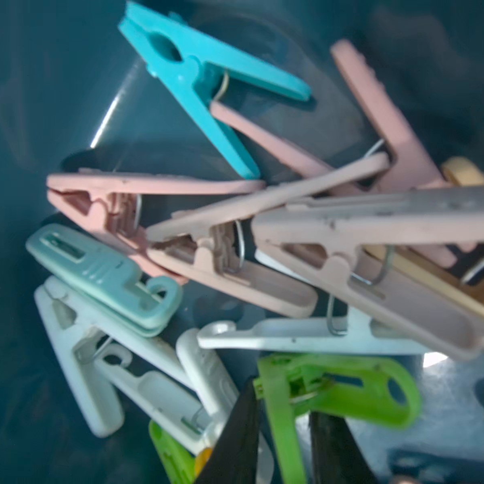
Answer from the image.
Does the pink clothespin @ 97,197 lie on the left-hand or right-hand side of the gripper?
Left.
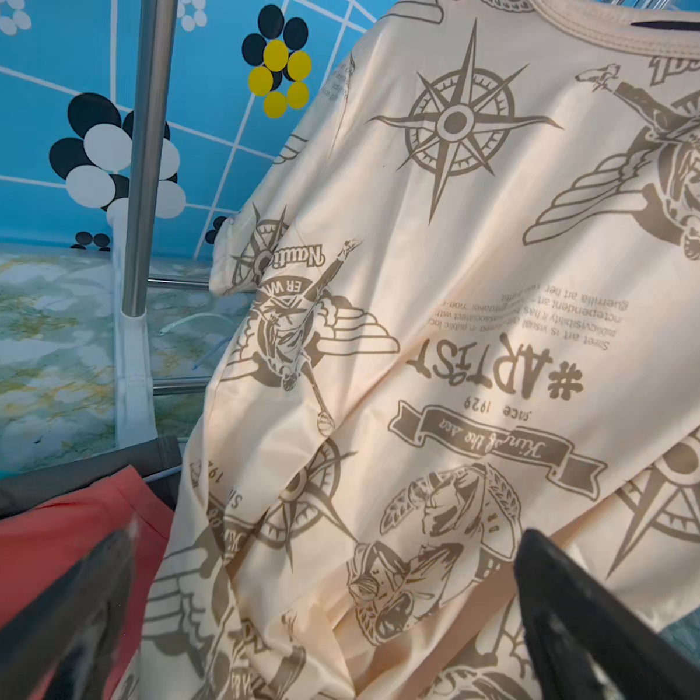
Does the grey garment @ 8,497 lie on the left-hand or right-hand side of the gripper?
Left.
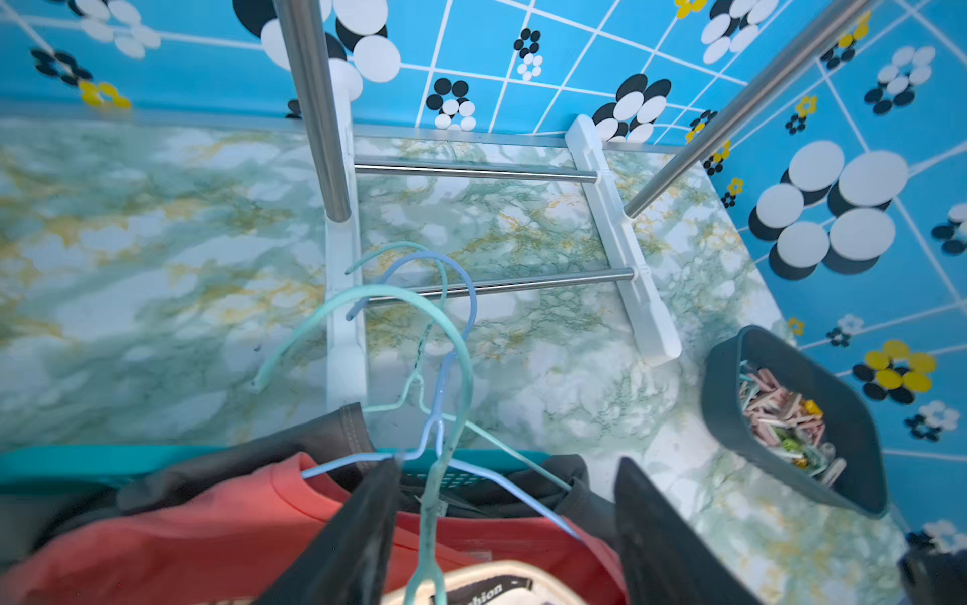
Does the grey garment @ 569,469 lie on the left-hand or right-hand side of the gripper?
Right.
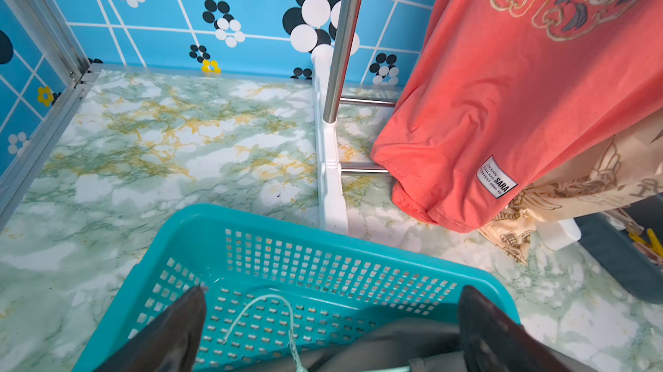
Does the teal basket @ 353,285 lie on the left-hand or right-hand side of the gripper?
Right.
